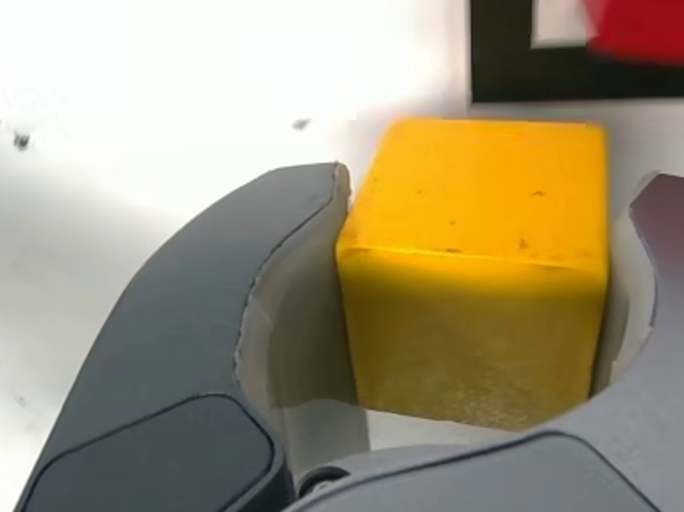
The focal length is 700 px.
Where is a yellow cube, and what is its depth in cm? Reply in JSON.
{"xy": [473, 238], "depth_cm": 10.4}
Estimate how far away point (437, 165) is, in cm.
12.1
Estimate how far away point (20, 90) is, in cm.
23.1
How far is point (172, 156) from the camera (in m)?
0.235
